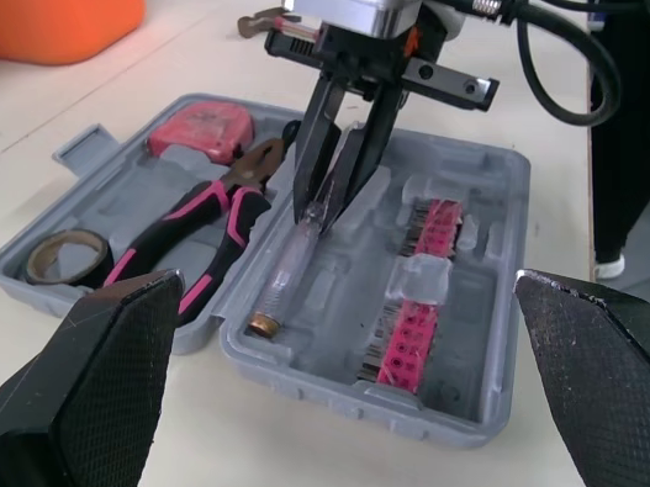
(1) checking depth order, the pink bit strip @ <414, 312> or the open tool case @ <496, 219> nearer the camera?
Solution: The pink bit strip.
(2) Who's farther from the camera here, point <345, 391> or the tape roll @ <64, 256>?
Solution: The tape roll @ <64, 256>.
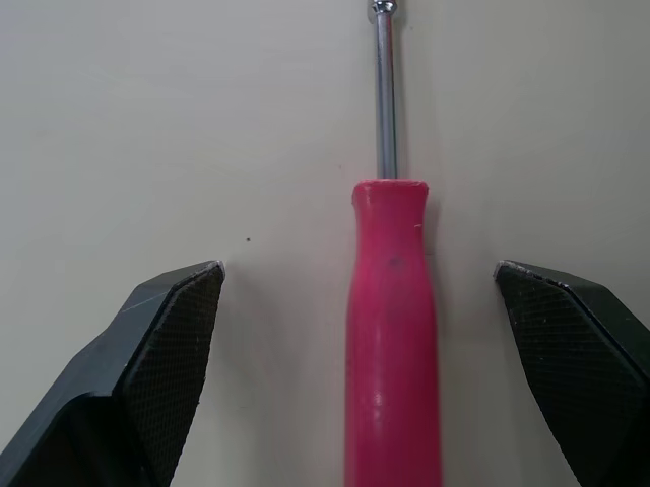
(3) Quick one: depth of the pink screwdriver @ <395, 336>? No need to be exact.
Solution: Around 4 inches.
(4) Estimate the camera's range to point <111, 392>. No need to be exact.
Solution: Around 2 inches.
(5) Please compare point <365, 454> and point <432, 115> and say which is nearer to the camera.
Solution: Point <365, 454>.
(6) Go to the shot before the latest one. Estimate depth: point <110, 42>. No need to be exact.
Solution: Around 18 inches.
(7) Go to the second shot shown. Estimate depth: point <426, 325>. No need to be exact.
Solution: Around 4 inches.
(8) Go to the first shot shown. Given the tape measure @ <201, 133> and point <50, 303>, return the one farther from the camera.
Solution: The tape measure @ <201, 133>.
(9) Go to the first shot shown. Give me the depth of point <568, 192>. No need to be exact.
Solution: Around 12 inches.
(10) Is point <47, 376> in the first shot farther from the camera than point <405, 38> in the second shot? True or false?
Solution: False.
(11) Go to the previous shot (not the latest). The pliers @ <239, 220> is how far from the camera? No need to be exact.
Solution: Around 10 inches.
